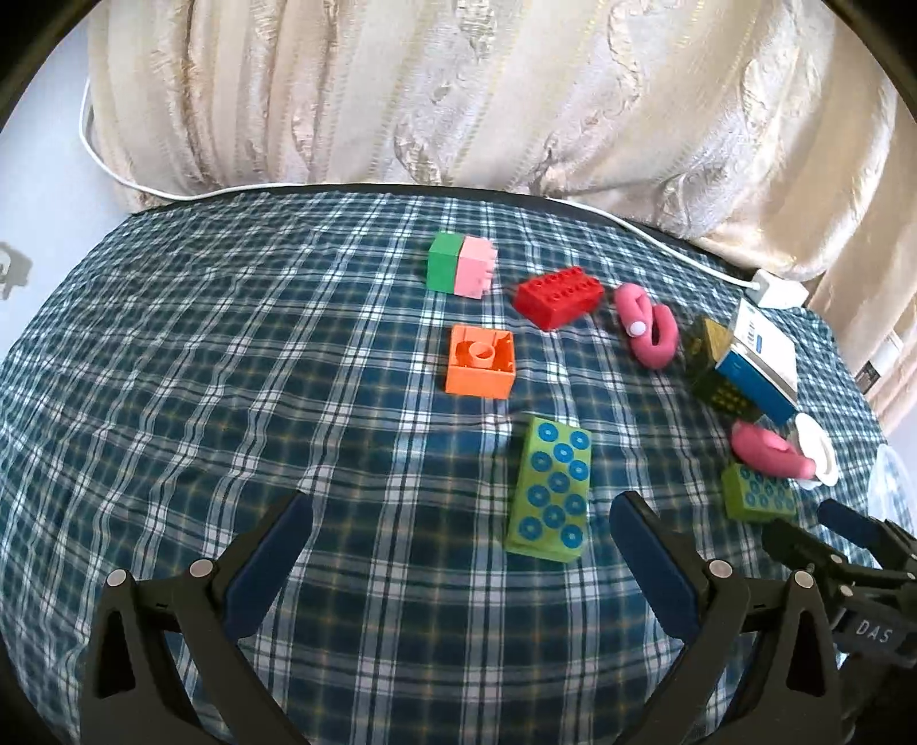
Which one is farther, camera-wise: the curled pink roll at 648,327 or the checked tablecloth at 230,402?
The curled pink roll is deeper.
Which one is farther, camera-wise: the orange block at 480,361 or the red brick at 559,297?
The red brick is deeper.
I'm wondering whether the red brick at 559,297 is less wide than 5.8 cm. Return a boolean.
true
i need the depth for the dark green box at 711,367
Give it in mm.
Depth: 181 mm.
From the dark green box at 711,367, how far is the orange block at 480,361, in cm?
Around 14.9 cm, point to point.
